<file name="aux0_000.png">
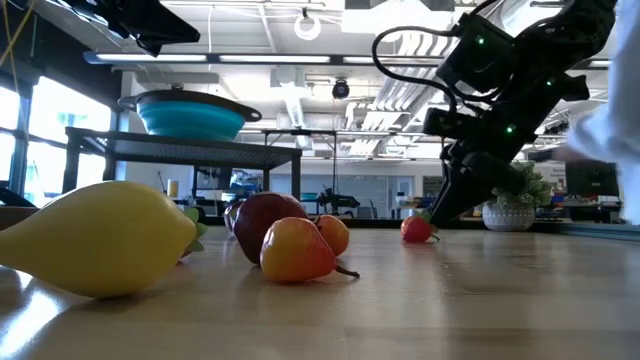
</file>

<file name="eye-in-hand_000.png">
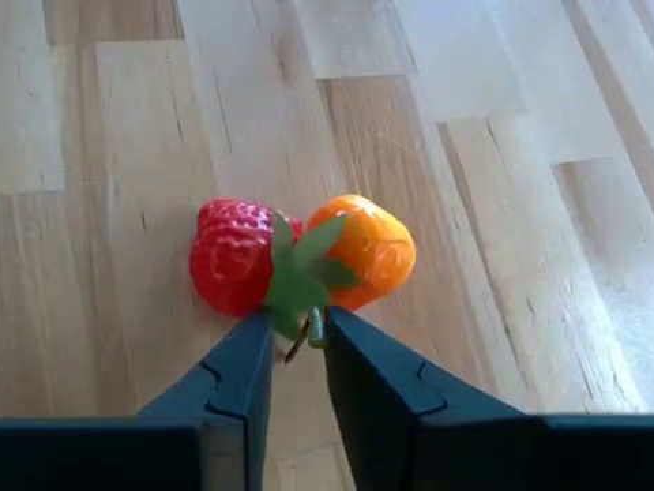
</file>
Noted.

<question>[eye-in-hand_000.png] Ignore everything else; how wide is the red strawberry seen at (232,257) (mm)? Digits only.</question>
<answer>22</answer>
